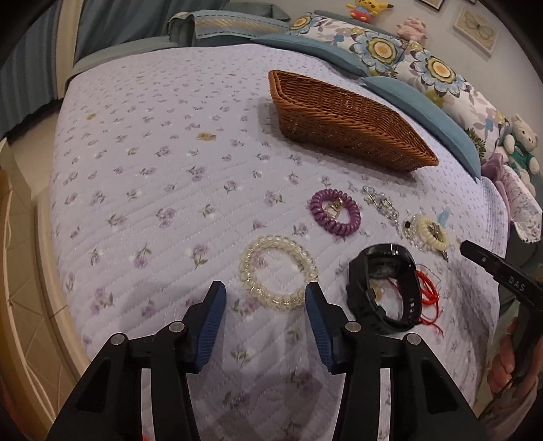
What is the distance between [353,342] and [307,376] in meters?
0.057

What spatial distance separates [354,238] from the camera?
0.180 m

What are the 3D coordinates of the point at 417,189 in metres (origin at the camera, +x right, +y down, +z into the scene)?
(0.252, -0.071, 0.279)

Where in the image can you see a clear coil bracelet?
[277, 272]

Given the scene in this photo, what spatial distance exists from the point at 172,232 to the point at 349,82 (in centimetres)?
88.5

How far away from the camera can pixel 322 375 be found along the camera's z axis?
0.104 m

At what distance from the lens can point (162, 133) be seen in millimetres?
201

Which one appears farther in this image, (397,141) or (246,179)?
(397,141)

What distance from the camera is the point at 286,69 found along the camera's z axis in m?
0.575

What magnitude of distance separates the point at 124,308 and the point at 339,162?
0.275 metres

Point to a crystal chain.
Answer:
[380, 203]

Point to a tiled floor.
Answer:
(24, 271)

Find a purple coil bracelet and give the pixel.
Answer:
(334,210)

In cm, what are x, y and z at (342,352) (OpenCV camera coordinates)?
(2.9, 4.6, 6.6)

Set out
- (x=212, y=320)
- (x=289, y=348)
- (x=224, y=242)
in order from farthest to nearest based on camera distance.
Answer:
(x=224, y=242), (x=289, y=348), (x=212, y=320)

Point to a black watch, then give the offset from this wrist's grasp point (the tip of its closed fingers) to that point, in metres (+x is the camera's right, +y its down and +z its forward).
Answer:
(384, 287), offset (0.100, 0.012, 0.024)

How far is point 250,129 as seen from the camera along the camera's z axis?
0.801 feet

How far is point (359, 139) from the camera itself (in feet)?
0.764

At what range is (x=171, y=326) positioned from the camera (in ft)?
0.245

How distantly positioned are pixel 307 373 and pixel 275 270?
0.238 feet

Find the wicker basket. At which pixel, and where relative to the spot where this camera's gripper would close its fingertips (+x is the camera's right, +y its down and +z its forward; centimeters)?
(339,125), offset (8.3, -15.8, 7.9)

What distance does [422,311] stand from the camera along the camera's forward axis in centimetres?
14.3

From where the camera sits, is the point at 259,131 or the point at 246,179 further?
the point at 259,131
